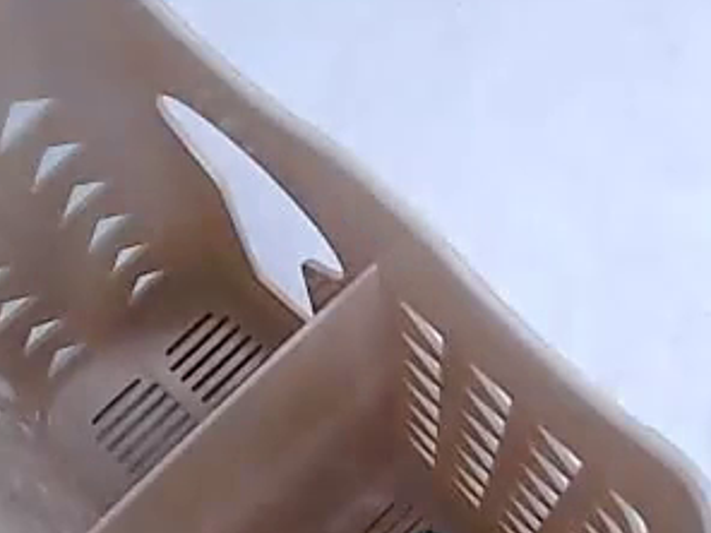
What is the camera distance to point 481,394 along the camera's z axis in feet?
0.659

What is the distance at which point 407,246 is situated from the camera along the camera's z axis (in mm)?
182

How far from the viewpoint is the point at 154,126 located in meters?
0.234

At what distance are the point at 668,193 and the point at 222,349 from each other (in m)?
0.140

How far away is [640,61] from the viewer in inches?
13.24

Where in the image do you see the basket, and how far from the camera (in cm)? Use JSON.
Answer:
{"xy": [186, 342], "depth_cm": 30.5}

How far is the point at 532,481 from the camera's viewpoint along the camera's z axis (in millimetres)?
210

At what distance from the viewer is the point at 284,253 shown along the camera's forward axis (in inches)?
13.05

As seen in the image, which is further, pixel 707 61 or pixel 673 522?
pixel 707 61

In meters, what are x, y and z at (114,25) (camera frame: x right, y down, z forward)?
(-0.042, -0.042, 0.204)

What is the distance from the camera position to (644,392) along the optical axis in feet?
1.000

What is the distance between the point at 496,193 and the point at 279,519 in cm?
12.6

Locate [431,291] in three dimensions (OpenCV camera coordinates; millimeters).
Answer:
(13, 4, 186)

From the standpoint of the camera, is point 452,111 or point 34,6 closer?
point 34,6

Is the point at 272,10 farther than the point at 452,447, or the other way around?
the point at 272,10

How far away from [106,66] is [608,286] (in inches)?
6.41

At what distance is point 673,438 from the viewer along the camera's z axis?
30.0cm

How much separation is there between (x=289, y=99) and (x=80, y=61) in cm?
13.8
